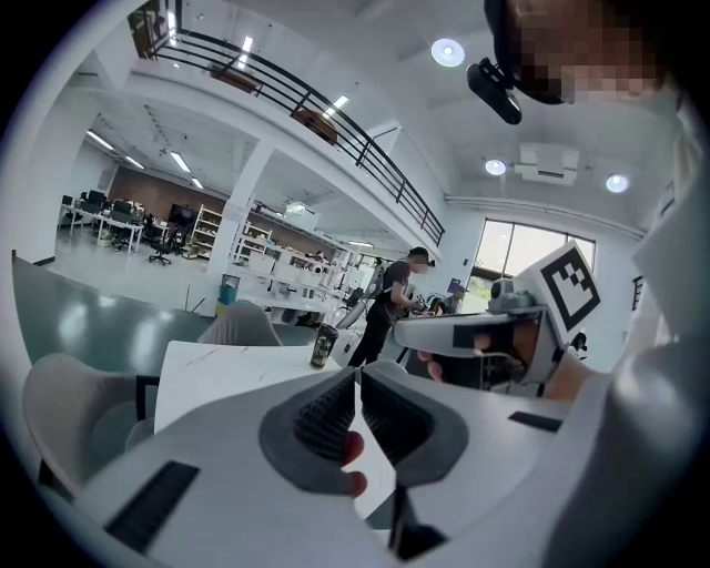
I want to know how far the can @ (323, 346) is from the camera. 0.6 metres
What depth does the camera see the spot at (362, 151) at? 2.5 metres
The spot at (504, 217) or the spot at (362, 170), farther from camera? the spot at (504, 217)
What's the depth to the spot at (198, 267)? 3.8 metres
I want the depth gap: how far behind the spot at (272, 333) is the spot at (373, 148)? 1.8 metres
